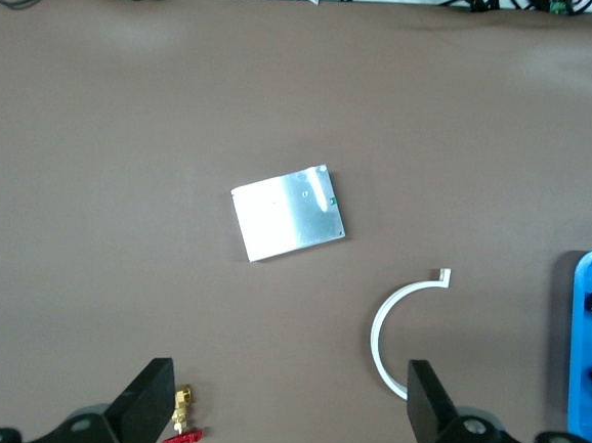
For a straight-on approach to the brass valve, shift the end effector 17.1 cm to the left and 22.6 cm down.
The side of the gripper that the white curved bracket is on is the right.
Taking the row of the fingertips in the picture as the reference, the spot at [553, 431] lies below it.
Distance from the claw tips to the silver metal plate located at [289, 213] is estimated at 36.9 cm.
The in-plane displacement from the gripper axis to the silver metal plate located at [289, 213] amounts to 2.5 cm to the left and 5.4 cm up.
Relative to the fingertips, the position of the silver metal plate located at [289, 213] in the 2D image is higher.
